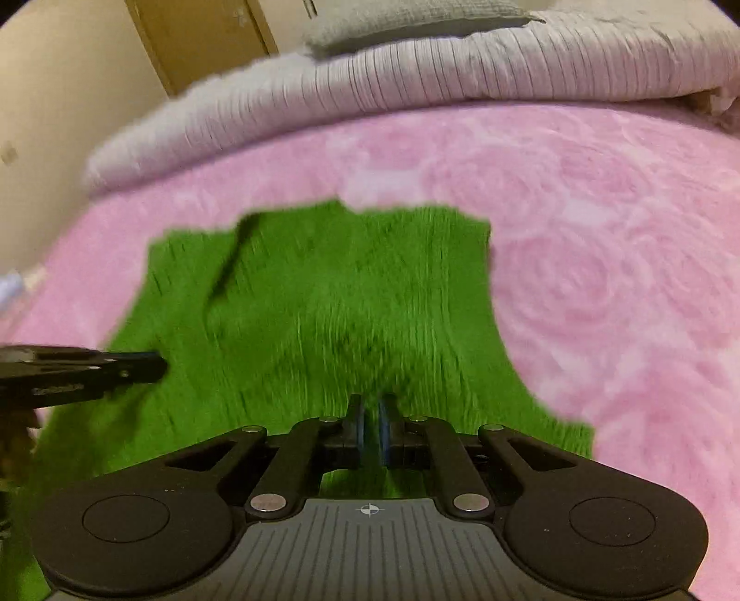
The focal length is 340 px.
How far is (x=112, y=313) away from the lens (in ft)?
1.031

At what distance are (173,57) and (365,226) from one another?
8.073 feet

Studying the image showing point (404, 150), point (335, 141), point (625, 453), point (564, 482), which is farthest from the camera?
point (335, 141)

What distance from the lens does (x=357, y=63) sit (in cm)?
41.3

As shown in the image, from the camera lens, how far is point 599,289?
7.01 inches

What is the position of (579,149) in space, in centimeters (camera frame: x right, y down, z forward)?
(22.5, -18.4, 28.5)

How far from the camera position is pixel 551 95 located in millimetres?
364

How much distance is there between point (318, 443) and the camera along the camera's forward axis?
0.087 metres

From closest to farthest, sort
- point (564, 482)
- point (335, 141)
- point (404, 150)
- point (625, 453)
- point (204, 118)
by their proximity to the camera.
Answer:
point (564, 482)
point (625, 453)
point (404, 150)
point (335, 141)
point (204, 118)

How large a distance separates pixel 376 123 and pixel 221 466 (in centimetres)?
48.5

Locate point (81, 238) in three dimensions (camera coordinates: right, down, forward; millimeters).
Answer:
(-695, -202, 603)

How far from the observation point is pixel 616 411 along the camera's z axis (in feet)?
0.430

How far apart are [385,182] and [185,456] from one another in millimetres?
306

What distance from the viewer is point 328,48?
430 mm

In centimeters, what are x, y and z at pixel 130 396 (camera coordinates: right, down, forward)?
(-17.2, 5.4, 20.2)

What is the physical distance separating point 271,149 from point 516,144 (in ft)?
1.201

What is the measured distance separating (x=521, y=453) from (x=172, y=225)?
1.607 feet

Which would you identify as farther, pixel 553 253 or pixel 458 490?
pixel 553 253

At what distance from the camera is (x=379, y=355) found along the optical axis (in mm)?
161

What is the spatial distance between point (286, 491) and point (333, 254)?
18.3 cm

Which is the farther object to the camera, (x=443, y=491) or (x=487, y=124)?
(x=487, y=124)

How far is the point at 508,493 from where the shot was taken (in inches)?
2.56

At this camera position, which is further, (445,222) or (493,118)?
(493,118)
